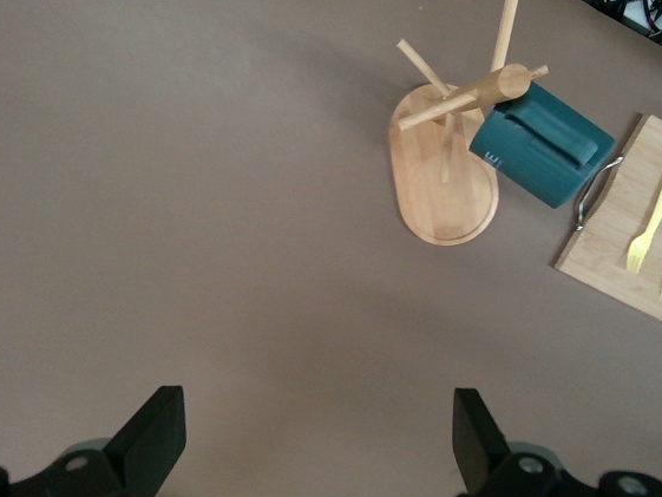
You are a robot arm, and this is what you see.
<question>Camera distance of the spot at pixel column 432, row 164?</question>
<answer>61.1 cm</answer>
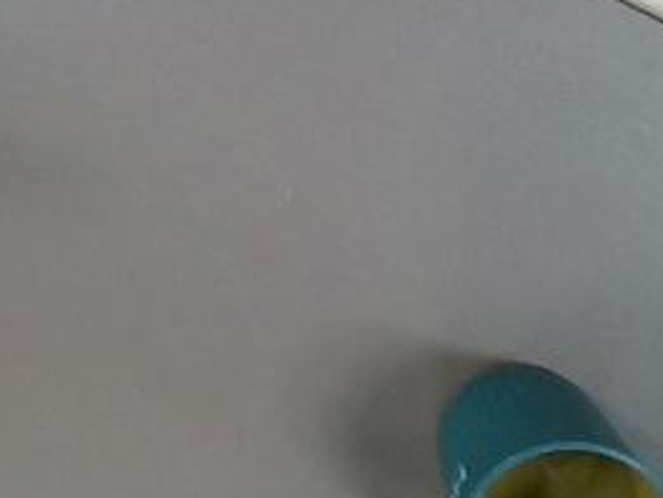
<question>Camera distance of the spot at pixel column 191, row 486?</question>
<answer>49.6 cm</answer>
